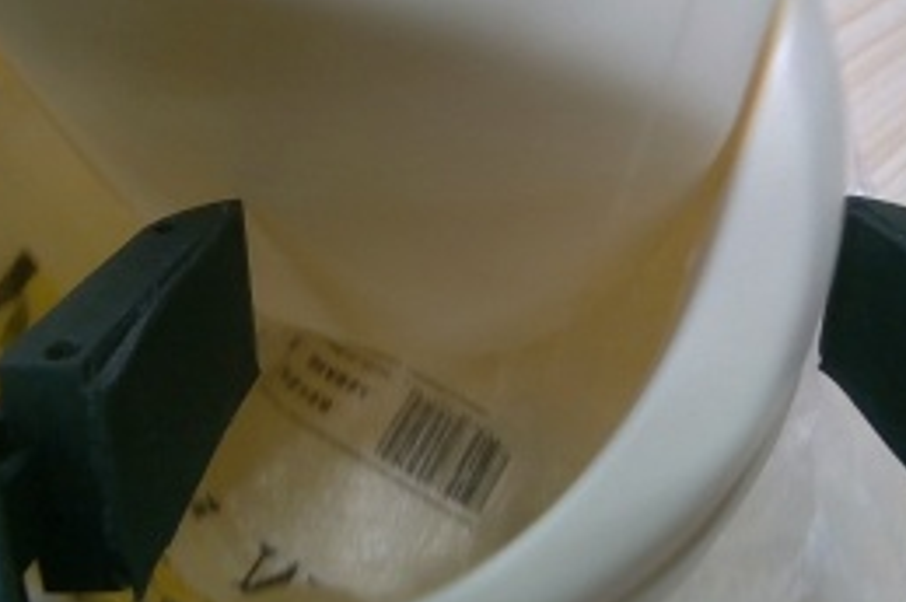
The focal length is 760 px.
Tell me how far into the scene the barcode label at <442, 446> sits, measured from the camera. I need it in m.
0.213 meters

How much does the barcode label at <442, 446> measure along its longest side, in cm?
3.4 centimeters

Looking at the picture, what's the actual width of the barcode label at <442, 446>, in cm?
2.2 centimeters

